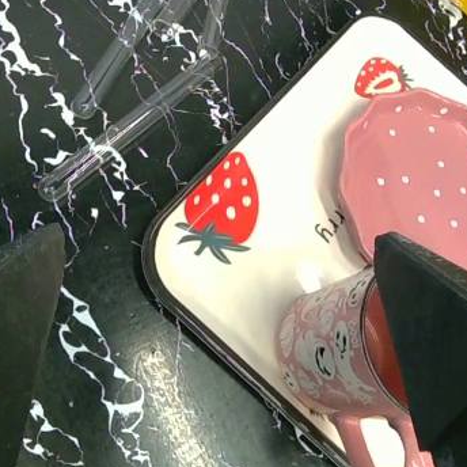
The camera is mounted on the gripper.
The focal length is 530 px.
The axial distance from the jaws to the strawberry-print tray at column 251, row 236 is 0.14 metres.
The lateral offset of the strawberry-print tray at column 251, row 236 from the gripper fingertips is 0.02 metres right.
